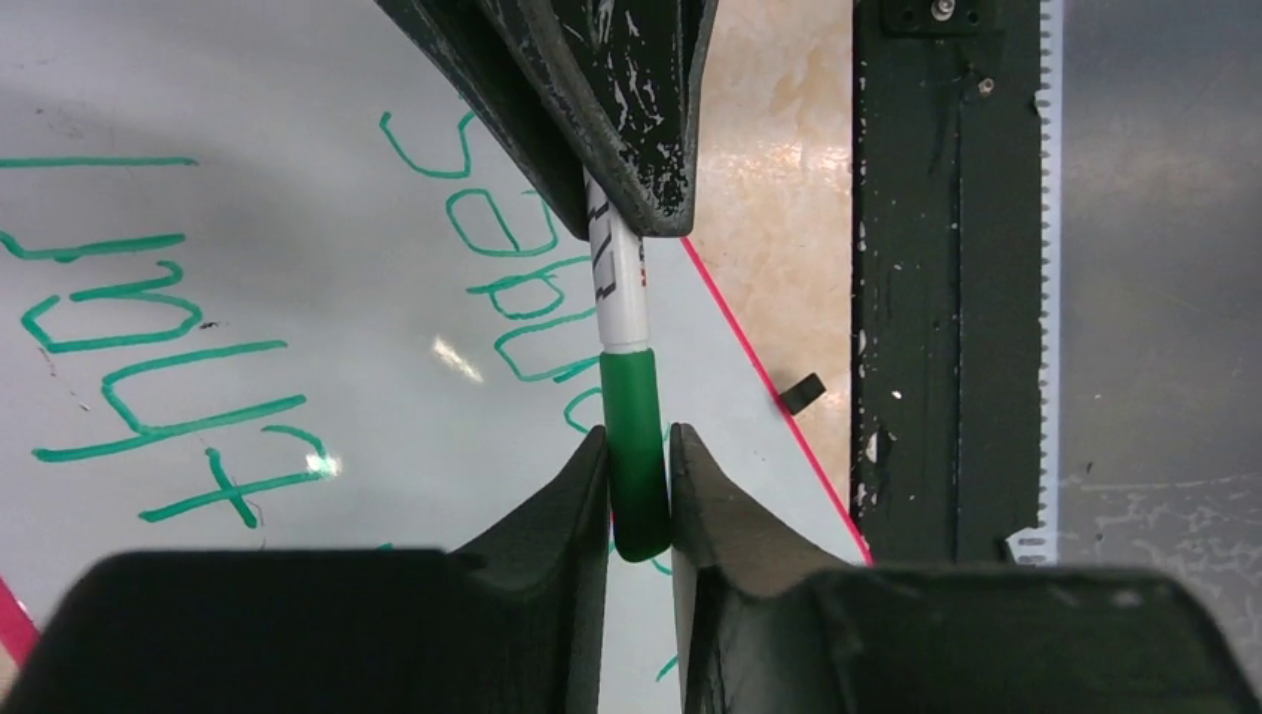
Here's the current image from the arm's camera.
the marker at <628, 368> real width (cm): 1
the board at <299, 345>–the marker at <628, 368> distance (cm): 13
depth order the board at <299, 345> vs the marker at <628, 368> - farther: board
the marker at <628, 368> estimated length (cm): 7
